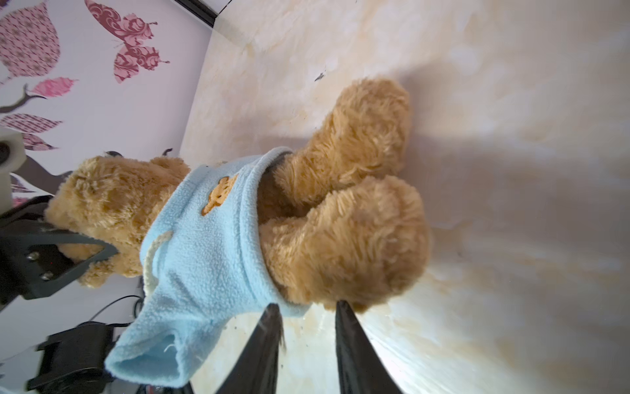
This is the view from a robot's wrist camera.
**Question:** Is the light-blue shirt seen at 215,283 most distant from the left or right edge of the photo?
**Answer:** Right

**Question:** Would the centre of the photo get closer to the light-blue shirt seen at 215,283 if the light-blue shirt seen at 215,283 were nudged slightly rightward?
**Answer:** Yes

